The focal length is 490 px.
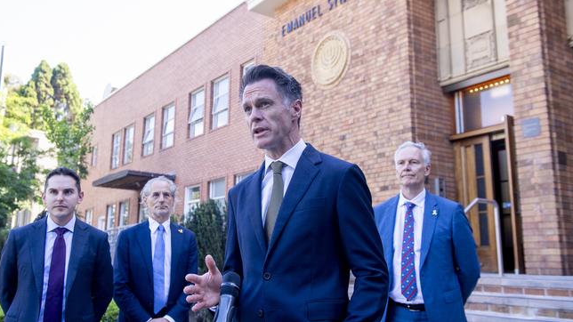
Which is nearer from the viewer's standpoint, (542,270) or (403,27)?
(542,270)

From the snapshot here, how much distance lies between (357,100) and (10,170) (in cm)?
1311

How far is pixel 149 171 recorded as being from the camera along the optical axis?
62.8ft

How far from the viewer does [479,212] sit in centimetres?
814

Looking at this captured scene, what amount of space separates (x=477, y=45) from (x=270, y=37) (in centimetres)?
505

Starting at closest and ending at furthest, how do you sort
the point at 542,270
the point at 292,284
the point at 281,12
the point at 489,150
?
1. the point at 292,284
2. the point at 542,270
3. the point at 489,150
4. the point at 281,12

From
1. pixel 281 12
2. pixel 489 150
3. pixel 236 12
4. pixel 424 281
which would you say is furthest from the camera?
pixel 236 12

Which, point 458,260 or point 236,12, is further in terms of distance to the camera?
point 236,12

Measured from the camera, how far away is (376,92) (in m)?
8.63

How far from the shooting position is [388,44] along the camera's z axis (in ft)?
28.1

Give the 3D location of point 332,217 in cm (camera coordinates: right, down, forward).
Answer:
(19, 23, 200)

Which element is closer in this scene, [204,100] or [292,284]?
[292,284]

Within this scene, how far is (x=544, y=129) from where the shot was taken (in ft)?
22.1

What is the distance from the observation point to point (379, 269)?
1.94 m

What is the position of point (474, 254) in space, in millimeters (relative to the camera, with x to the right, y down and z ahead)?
(1332, 664, 3451)

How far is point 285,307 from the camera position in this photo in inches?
74.3

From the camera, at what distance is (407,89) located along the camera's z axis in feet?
26.6

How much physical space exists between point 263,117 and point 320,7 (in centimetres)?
851

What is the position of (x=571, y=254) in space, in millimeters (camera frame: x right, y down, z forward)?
(3779, 1244, 6462)

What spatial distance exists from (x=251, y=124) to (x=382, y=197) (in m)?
6.37

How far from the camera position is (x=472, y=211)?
8.18 metres

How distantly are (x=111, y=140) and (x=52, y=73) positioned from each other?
17555mm

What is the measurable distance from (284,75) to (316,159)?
423 millimetres
